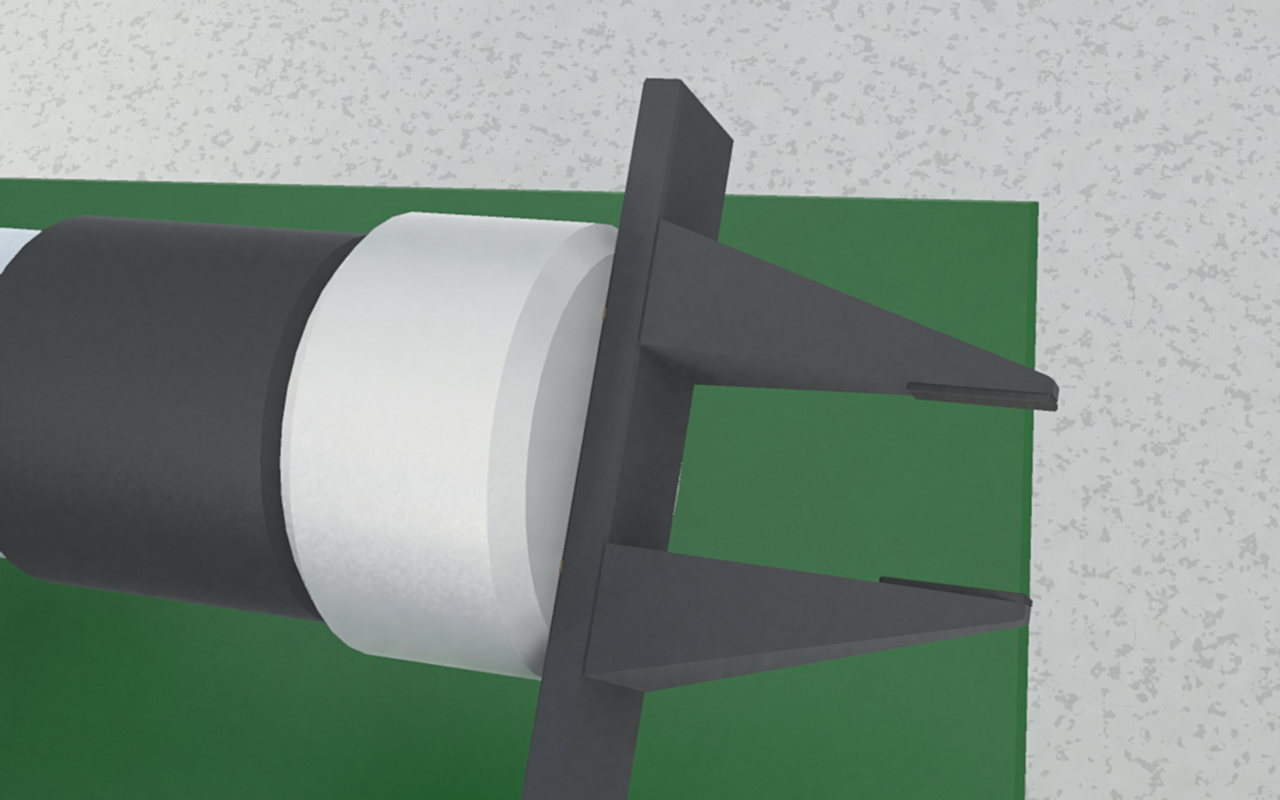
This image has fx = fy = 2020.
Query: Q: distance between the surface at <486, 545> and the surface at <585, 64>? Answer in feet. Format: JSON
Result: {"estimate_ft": 4.3}
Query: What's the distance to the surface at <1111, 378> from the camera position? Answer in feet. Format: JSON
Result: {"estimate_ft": 4.4}
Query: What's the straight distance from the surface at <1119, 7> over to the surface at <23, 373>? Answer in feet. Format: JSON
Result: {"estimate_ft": 4.4}
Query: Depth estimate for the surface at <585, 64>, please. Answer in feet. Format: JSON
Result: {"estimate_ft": 5.1}
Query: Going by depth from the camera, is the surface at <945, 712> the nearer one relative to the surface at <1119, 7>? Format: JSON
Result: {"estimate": true}
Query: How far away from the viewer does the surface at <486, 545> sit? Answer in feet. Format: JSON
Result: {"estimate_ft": 0.8}
